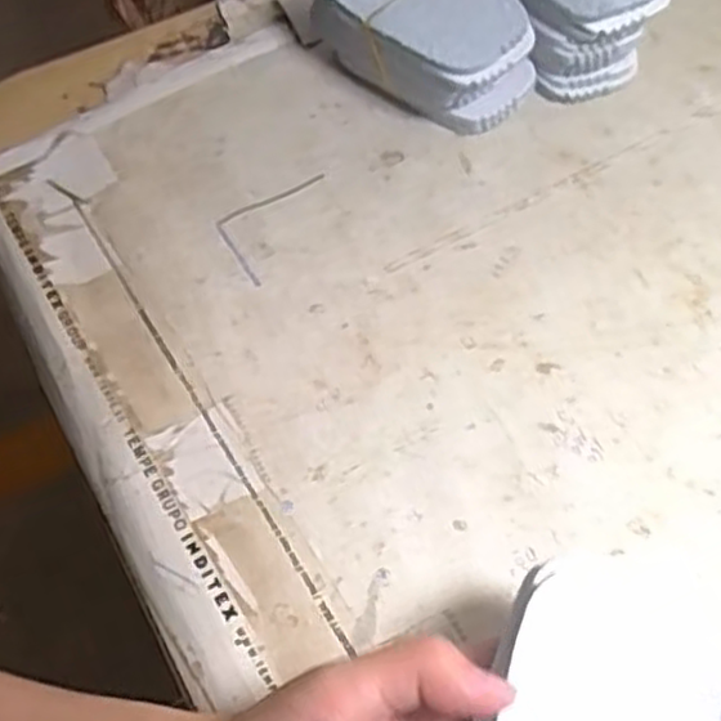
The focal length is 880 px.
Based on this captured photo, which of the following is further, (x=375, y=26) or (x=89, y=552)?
(x=89, y=552)

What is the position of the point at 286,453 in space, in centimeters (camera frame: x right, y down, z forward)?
(-3.0, 3.8, 36.1)

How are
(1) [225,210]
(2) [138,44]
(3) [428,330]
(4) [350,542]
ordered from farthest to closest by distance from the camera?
(2) [138,44]
(1) [225,210]
(3) [428,330]
(4) [350,542]

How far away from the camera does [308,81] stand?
475 mm

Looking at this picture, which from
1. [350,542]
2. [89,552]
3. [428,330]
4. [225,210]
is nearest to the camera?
[350,542]

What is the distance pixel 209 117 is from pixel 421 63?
0.385 ft

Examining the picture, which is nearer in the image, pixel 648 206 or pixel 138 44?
pixel 648 206

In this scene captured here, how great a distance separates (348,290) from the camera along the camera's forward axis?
15.81 inches

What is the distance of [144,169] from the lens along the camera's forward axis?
1.473 ft

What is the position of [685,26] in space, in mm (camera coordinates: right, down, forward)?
(176, -180, 481)

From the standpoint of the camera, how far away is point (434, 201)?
42.8 cm

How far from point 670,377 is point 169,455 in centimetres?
21.1

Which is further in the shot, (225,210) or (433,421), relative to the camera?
(225,210)

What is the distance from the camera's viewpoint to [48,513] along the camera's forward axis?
129.8 cm

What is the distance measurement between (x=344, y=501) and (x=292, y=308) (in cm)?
9.7

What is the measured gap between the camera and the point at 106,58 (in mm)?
489

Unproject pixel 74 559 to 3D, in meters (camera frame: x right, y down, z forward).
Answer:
(-0.428, 0.297, 1.319)

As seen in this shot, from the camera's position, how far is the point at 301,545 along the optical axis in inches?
13.37

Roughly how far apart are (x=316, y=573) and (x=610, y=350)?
157 millimetres

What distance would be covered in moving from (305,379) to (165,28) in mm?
240

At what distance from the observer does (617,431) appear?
356mm

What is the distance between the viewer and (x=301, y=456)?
35.9 cm

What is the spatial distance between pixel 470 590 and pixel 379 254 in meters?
0.163
